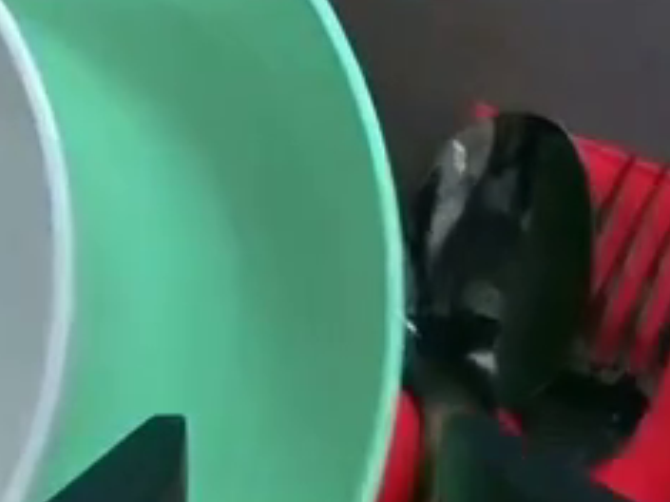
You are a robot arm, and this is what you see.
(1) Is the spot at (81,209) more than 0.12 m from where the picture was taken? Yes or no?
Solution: Yes
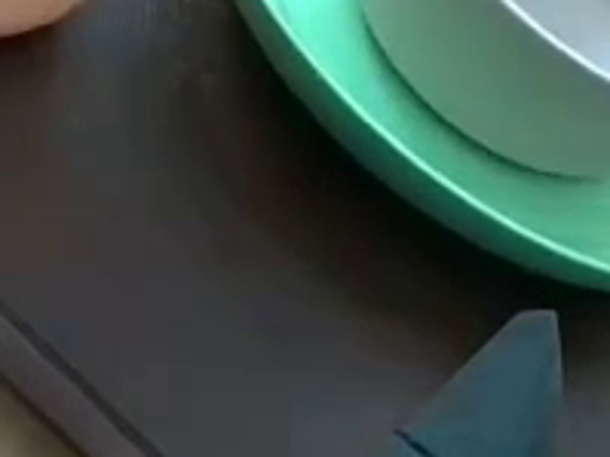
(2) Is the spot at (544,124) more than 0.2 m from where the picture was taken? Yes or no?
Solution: Yes
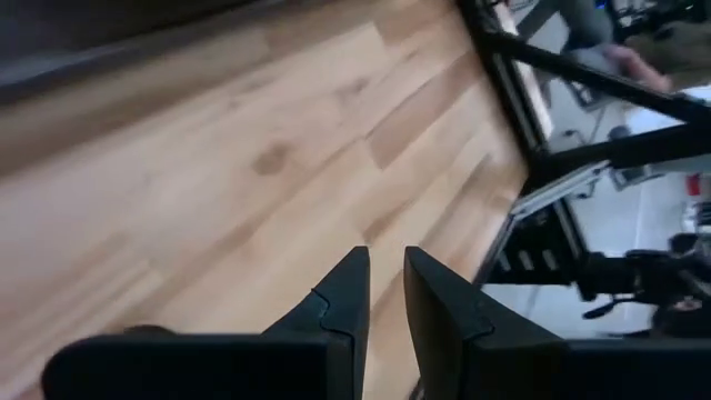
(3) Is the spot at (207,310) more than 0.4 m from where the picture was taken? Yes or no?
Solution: No
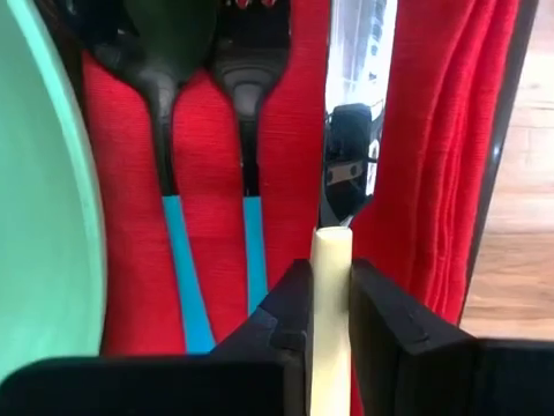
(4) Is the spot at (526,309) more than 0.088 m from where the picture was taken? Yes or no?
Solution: Yes
